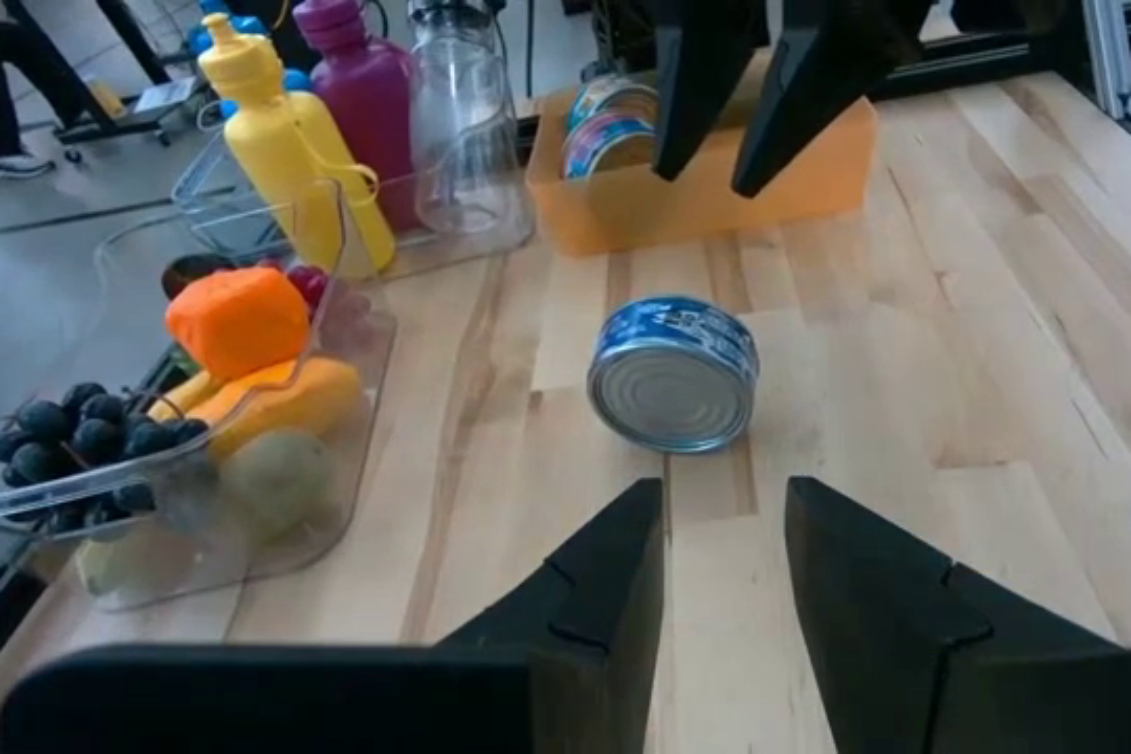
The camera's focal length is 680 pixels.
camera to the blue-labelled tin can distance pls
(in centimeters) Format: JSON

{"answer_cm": 32.2}

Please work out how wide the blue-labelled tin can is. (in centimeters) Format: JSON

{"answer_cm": 8.2}

